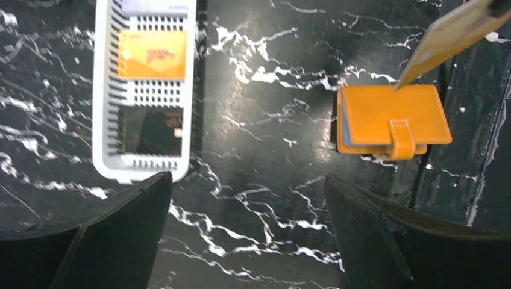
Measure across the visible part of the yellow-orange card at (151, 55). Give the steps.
Physical size ≈ 5.6 cm
Edge pixels: (151, 78), (152, 31)
Size in the image = √((152 - 151)² + (78 - 31)²) = 47 px
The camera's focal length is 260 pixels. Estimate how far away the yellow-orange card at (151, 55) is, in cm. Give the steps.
Depth = focal length · physical size / size in the image = 260 · 5.6 / 47 = 31.0 cm
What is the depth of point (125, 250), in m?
0.095
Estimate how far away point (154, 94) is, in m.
0.316
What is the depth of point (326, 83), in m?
0.310
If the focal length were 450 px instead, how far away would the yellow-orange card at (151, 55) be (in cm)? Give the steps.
Depth = focal length · physical size / size in the image = 450 · 5.6 / 47 = 53.6 cm
